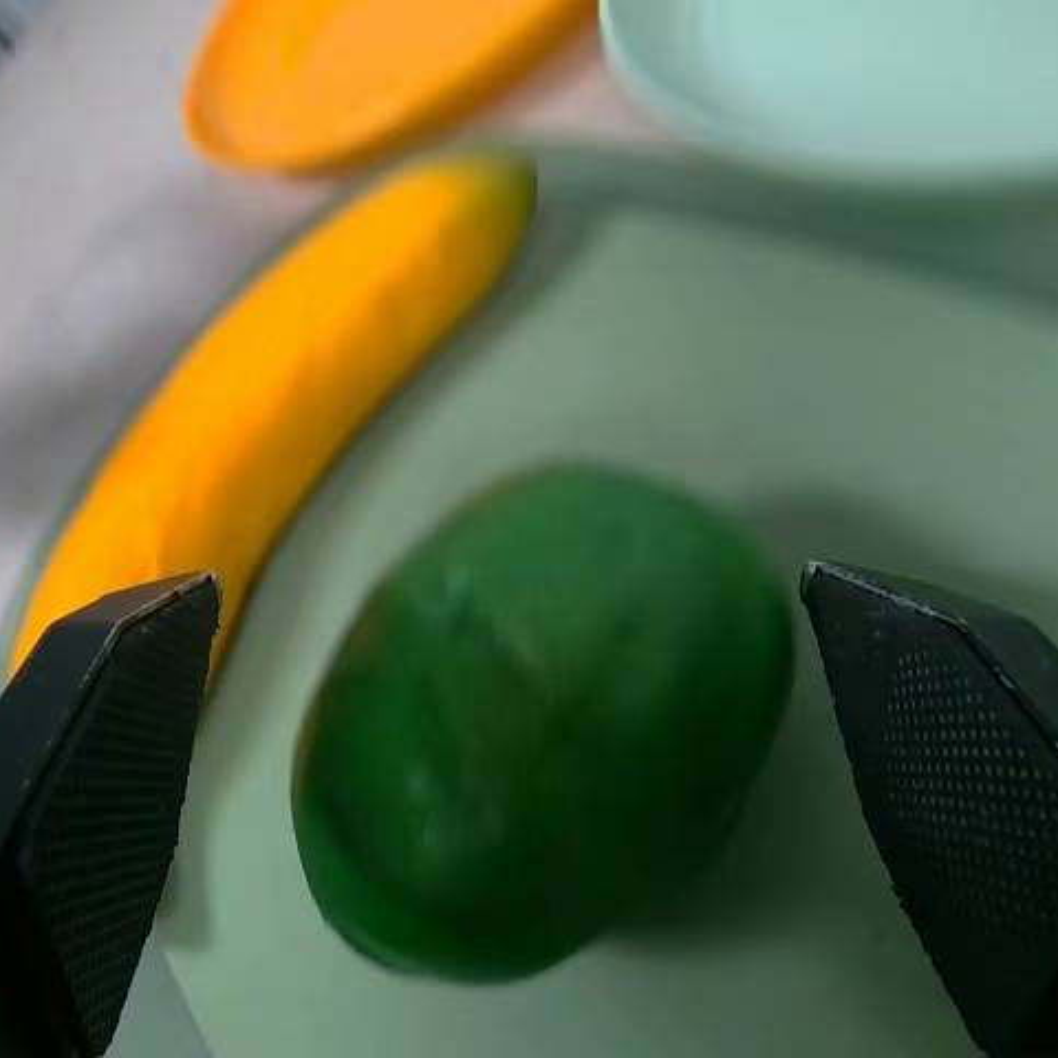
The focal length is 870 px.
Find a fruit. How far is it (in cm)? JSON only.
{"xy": [545, 710], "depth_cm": 8.7}
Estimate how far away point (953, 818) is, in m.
0.073
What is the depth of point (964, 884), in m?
0.071
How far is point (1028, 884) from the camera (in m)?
0.064
